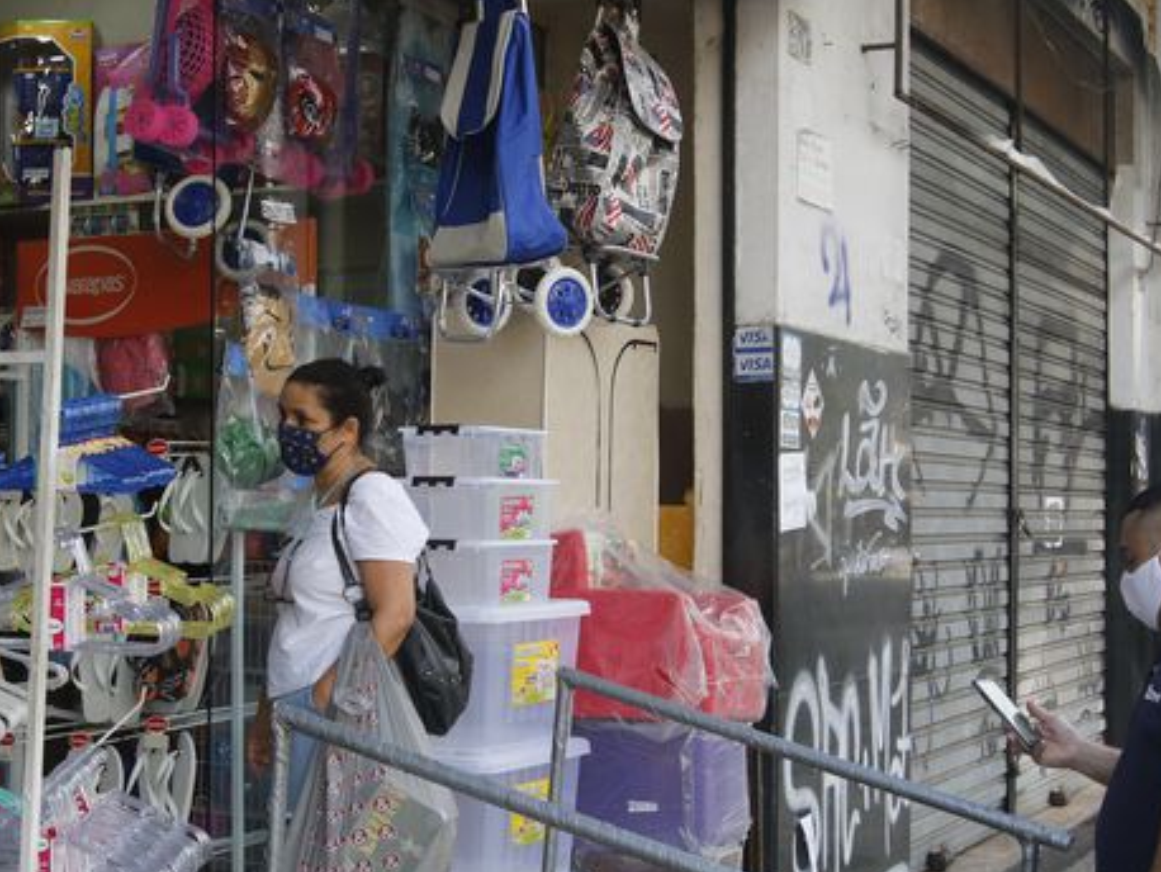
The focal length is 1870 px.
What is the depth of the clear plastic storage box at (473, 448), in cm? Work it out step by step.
Opposite edges: (402, 451), (544, 451)
Real size ≈ 37.9 cm
Size in the image = 544 - 402 = 142 px
Depth = focal length · real size / size in the image = 1870 · 37.9 / 142 = 499.1 cm
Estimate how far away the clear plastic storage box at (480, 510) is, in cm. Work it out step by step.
Opposite edges: (414, 505), (552, 505)
Real size ≈ 36.4 cm
Size in the image = 552 - 414 = 138 px
Depth = focal length · real size / size in the image = 1870 · 36.4 / 138 = 493.2 cm
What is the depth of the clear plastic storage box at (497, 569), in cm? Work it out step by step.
Opposite edges: (428, 569), (551, 565)
Real size ≈ 32.5 cm
Size in the image = √((551 - 428)² + (569 - 565)²) = 123 px
Depth = focal length · real size / size in the image = 1870 · 32.5 / 123 = 494.1 cm
